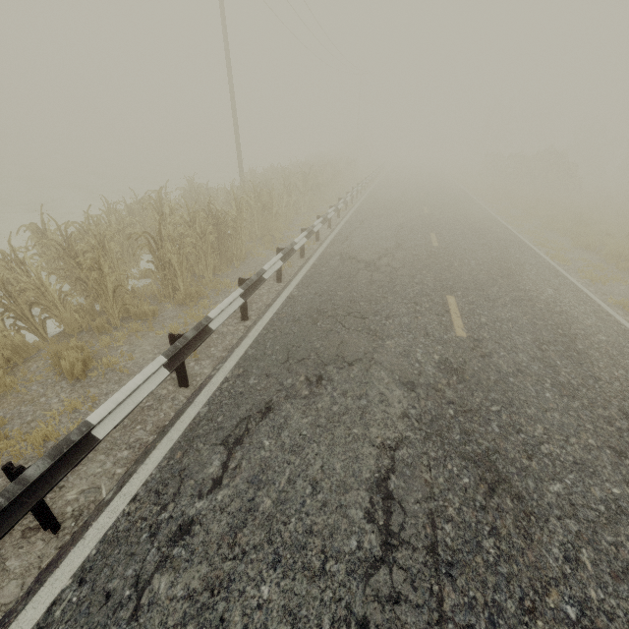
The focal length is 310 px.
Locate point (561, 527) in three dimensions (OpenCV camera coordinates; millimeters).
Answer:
(2267, 1952, 2885)

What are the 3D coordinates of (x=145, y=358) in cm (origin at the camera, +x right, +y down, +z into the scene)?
(-277, 72, 517)

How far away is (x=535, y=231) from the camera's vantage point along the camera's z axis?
14.3 meters

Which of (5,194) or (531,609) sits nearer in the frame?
(531,609)

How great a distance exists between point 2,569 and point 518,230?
705 inches

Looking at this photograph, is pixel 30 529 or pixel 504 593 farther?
pixel 30 529

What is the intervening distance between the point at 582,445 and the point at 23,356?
26.4 feet

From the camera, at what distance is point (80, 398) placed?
434 centimetres

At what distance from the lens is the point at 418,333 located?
5.71 m

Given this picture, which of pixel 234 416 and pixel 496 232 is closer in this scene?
pixel 234 416

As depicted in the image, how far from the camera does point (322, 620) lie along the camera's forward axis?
226 centimetres

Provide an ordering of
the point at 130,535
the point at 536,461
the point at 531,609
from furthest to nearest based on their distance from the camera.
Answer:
the point at 536,461
the point at 130,535
the point at 531,609

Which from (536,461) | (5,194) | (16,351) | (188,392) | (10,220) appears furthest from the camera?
(5,194)

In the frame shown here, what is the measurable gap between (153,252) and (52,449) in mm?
4697

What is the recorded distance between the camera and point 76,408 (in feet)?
13.7

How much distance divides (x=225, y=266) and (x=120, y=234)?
112 inches

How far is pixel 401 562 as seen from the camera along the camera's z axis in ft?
8.49

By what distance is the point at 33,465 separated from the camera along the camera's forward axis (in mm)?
2410

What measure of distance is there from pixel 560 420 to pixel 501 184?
29.2 meters

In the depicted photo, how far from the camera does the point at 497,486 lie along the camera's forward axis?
3201 millimetres

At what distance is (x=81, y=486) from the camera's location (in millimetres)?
3275

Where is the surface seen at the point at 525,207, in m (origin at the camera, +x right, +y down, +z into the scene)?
(12.40, -6.27, 18.50)
